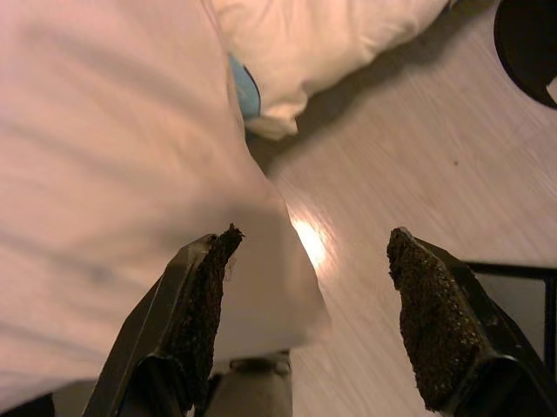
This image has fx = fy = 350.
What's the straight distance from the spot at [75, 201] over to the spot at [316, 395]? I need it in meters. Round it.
Close to 0.69 m.
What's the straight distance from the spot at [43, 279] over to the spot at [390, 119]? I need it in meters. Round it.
Close to 0.66 m.
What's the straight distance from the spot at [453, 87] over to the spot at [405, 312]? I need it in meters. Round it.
Close to 0.73 m.
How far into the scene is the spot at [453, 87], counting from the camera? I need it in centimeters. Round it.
Depth: 71 cm.
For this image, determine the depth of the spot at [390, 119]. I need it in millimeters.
The depth is 695 mm.
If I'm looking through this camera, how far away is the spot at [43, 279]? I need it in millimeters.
It's roughly 162 mm from the lens.
